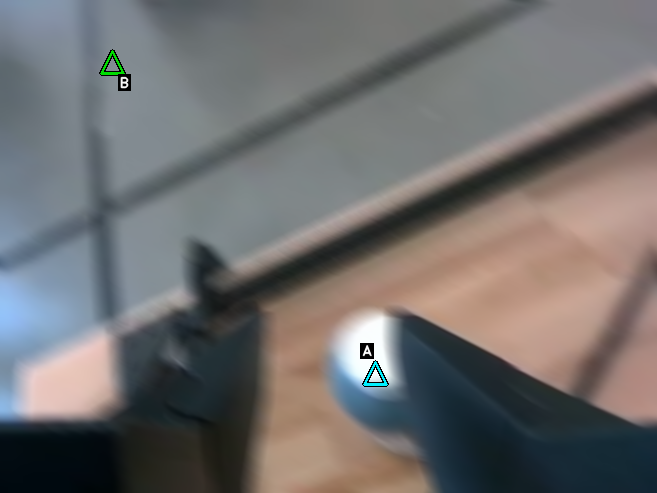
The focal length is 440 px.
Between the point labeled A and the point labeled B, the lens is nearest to the point labeled A.
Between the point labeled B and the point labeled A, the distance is 8.2 ft.
